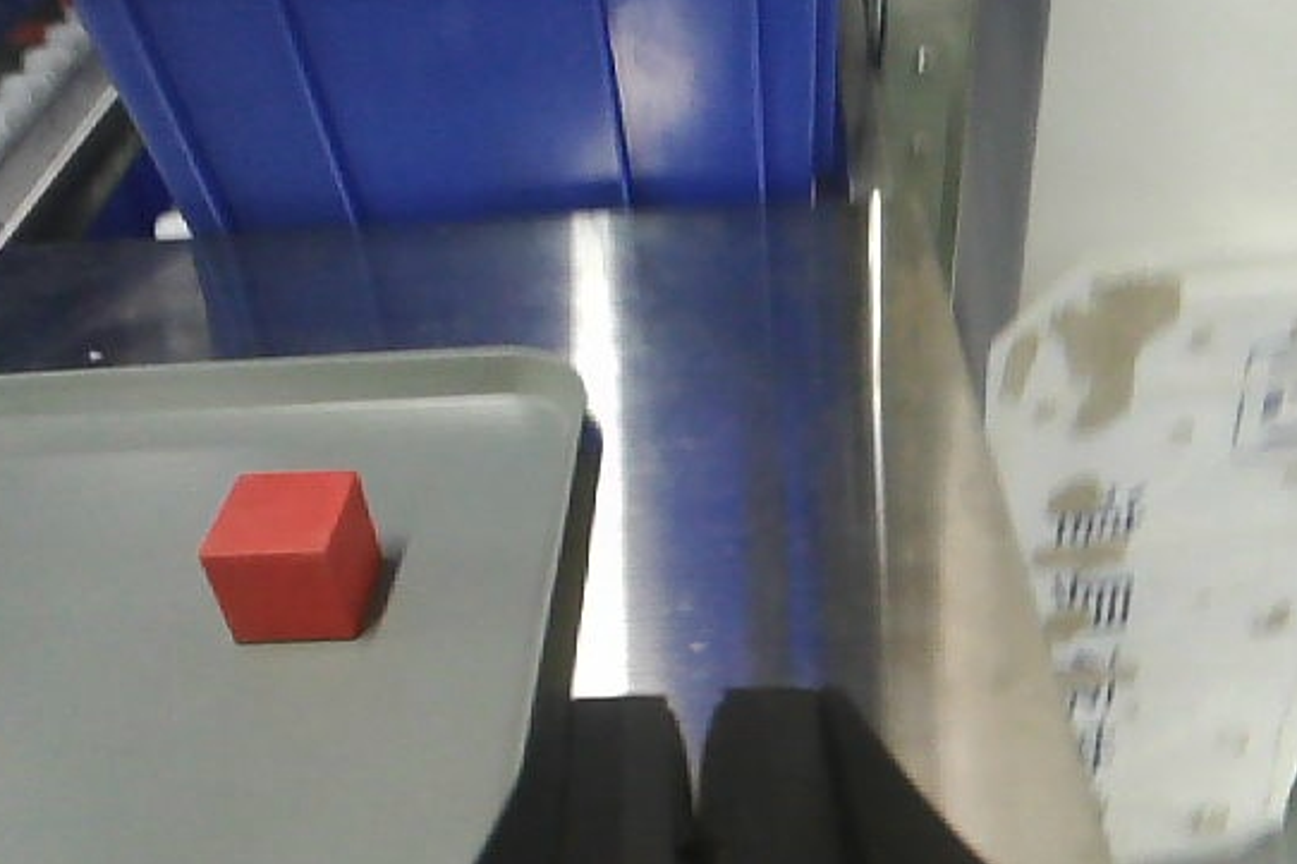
### How far should the jaws open to grab the red block? Answer in a sentence.
A gripper closing on the red block needs an opening of about 2.0 inches.

### Which lies at a shorter distance from the camera: the white printed sheet or the red block? Answer in a sentence.
Between the white printed sheet and the red block, the one closer to the camera is the red block.

